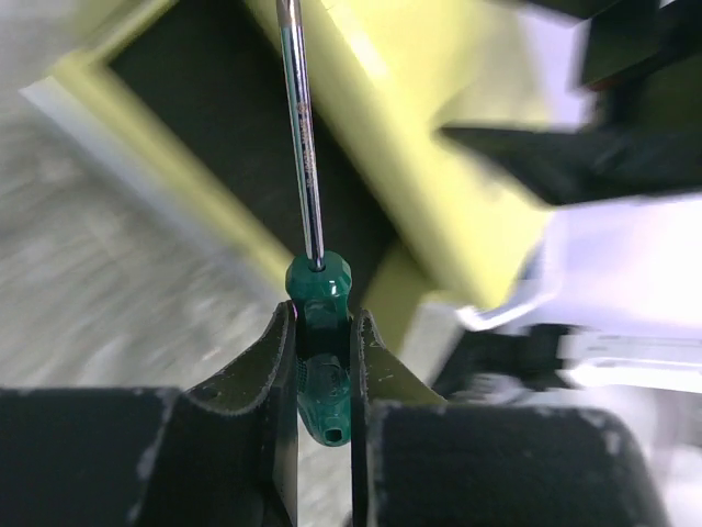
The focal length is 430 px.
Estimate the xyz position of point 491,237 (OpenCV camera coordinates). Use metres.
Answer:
(0.090, -0.018, 0.272)

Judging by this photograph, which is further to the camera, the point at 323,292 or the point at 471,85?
the point at 471,85

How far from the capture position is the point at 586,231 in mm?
760

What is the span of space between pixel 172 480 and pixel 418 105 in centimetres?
20.2

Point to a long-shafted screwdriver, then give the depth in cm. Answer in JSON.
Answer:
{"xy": [305, 143], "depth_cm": 10.2}

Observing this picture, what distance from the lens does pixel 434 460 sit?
0.031 meters

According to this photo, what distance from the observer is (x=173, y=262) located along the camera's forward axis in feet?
1.004

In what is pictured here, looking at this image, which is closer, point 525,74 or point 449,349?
point 525,74

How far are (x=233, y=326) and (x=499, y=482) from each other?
1.090 ft

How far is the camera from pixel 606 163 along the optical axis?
0.180m

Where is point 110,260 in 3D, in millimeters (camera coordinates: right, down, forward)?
(-154, -4, 274)

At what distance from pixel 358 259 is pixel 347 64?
0.176 meters

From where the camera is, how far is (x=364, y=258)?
0.344 metres

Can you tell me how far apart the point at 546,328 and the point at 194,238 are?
1.544ft

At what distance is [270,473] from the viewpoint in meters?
0.057

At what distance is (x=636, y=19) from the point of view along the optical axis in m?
0.207

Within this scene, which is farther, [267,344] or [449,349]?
[449,349]

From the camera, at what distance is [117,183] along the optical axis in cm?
27.7
